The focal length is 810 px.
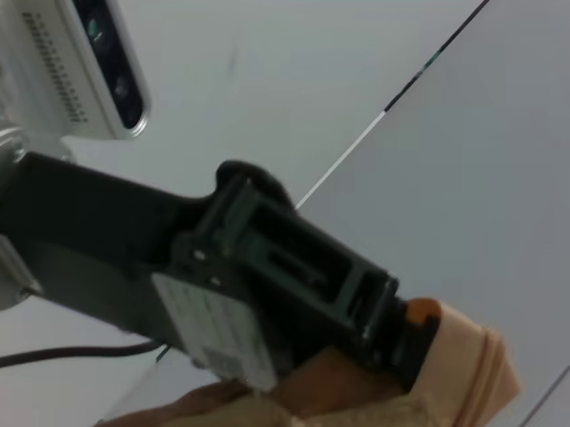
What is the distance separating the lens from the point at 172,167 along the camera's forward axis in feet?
2.641

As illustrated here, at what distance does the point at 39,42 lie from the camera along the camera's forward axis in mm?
300

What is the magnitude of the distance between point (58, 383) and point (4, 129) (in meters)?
0.613

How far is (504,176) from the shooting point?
0.716 metres

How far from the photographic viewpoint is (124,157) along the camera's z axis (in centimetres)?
78.7

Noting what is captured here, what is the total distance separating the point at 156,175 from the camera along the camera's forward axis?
80.1 centimetres

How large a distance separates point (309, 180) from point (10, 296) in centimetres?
61.8

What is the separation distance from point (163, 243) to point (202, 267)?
0.80 inches

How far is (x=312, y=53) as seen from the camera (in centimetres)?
82.9

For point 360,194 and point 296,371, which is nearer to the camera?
point 296,371

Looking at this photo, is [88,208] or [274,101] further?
[274,101]

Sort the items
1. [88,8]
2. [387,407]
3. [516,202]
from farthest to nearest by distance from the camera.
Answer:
[516,202], [88,8], [387,407]

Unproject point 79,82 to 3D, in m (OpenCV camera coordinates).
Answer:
(-0.079, -0.051, 0.315)

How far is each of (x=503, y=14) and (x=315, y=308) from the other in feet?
2.404

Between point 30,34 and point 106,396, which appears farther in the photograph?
point 106,396

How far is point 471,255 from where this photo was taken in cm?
68.9

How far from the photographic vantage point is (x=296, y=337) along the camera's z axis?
201 millimetres

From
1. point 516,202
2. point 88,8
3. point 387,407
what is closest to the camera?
point 387,407

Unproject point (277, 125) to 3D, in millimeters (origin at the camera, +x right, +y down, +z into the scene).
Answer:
(-8, -91, 834)

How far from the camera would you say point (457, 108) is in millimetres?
805

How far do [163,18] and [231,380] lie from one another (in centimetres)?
59.1

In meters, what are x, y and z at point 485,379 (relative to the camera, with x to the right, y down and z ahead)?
(0.046, 0.038, 0.188)

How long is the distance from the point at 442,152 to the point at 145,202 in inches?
23.65
